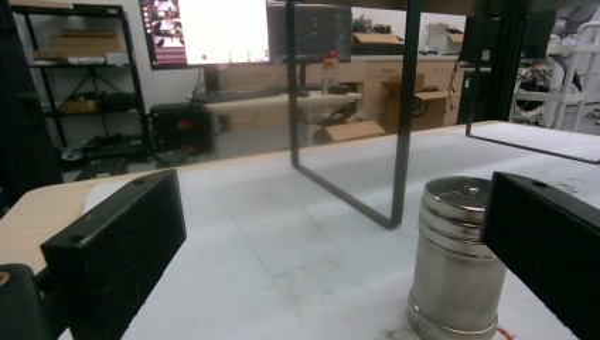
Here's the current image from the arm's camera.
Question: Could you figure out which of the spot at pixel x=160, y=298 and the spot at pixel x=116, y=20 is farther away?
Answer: The spot at pixel x=116, y=20.

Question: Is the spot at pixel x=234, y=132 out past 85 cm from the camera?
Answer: Yes.

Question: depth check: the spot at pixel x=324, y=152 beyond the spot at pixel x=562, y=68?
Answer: No.

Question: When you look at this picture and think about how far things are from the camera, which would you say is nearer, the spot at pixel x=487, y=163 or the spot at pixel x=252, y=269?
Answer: The spot at pixel x=252, y=269.

